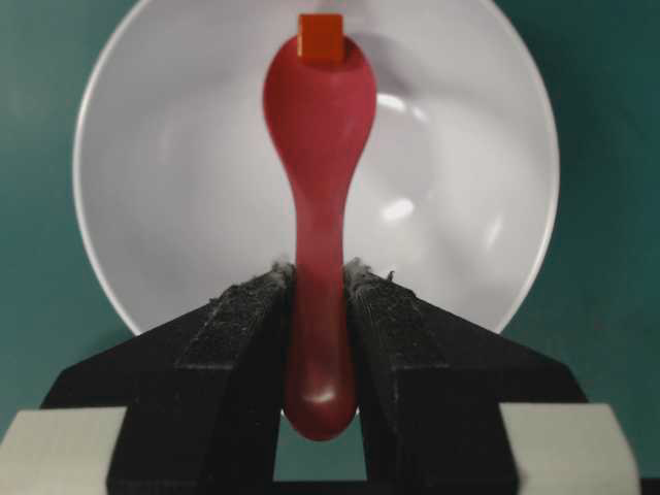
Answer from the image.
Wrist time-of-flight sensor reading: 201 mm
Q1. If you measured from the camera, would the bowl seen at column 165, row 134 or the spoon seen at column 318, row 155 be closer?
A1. The spoon.

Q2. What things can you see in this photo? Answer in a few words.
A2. Red spoon, orange block, white bowl, black gripper fingers

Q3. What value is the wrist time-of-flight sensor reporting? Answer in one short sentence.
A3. The wrist time-of-flight sensor reads 201 mm.

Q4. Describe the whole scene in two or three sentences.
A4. A black gripper is holding a red spoon over a white bowl. A small orange block is at the far end of the spoon. The surface underneath is dark green or teal.

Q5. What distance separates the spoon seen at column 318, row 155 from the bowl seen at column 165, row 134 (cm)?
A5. Roughly 9.3 cm.

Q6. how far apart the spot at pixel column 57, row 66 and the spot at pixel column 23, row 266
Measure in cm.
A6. Roughly 8.6 cm.

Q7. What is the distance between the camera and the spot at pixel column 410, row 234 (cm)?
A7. Roughly 26.2 cm.

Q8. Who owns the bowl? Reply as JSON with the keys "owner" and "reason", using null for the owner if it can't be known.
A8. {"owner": null, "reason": "The photo doesn't show who owns the bowl."}

